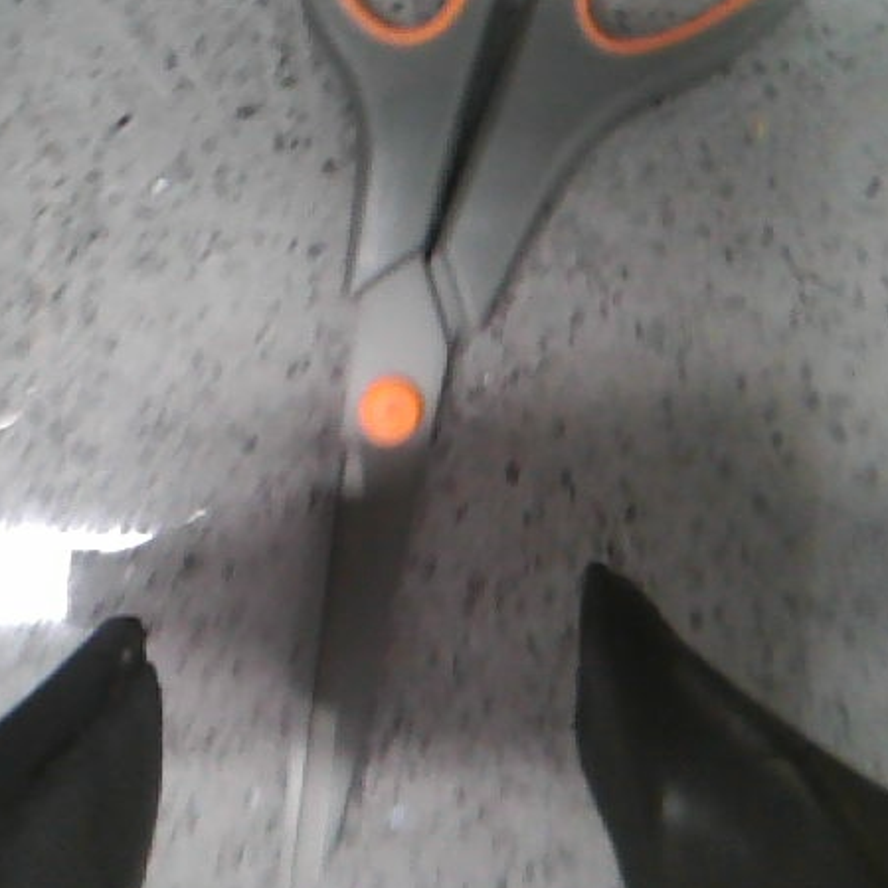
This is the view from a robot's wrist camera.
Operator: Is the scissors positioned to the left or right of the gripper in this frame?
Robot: right
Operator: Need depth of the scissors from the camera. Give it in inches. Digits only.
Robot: 5.9
